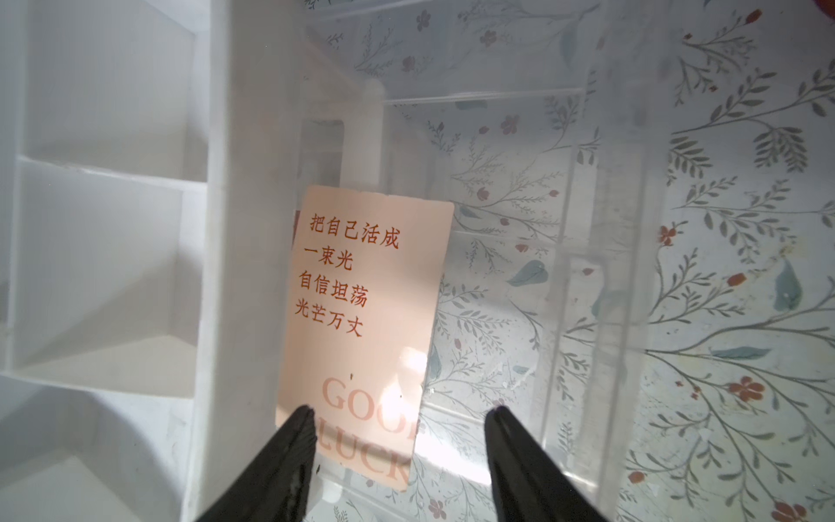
<question>how much do we shift the wrist sideways to center the fingers on the pale peach postcard
a: left by 24 mm
b: right by 24 mm</question>
<answer>a</answer>
<question>Along the gripper's pointing direction, would the pale peach postcard lie beyond a 81 mm advance?
a: No
b: Yes</question>
<answer>a</answer>
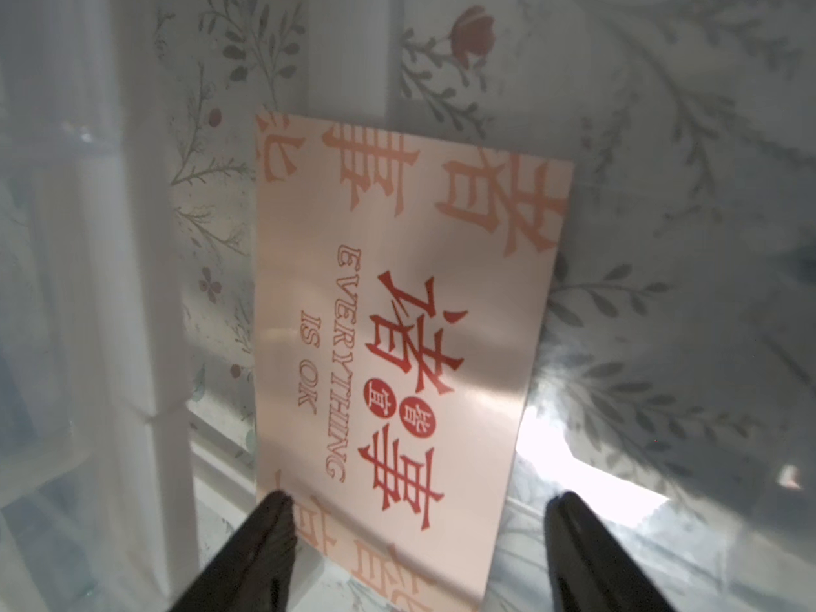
<question>how much do we shift the wrist sideways to center the fingers on the peach postcard at (403,344)</question>
<answer>Left by 8 mm</answer>
<question>Along the gripper's pointing direction, would the peach postcard at (403,344) lie beyond a 80 mm advance?
a: Yes
b: No</question>
<answer>b</answer>
